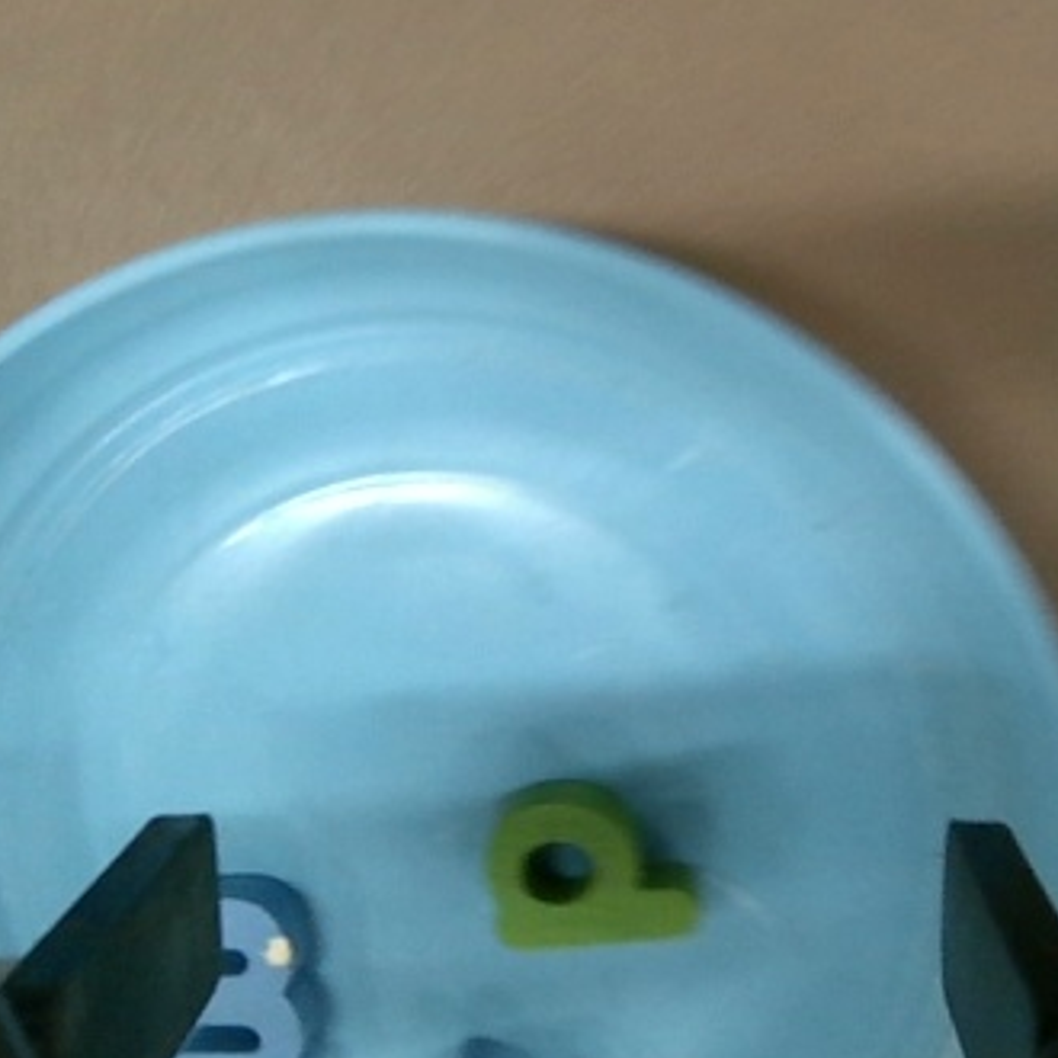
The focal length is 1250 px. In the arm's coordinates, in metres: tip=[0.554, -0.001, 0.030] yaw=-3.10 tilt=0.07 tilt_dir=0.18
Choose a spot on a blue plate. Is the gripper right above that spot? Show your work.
Blue plate: at (8, 569)
Spot straight below the gripper: (602, 812)
Gap right in the image ≈ -0.094 m
Gap up in the image ≈ 0.038 m
Image right, in the arm's axes = (cos(yaw), sin(yaw)) = (cos(-3.10), sin(-3.10)) = (-0.999, -0.042)
Image up, in the arm's axes = (-sin(yaw), cos(yaw)) = (0.042, -0.999)
Move = gap right * image right + gap up * image up = -0.094 * (-0.999, -0.042) + 0.038 * (0.042, -0.999) = (0.096, -0.034) m
Goal = tip + move = (0.554, -0.001) + (0.096, -0.034) = (0.650, -0.035) m
Length of the move = sqrt(0.096^2 + (-0.034)^2) = 0.102 m
Lined up (within 0.02 m)? 0.102 >= 0.02, so no
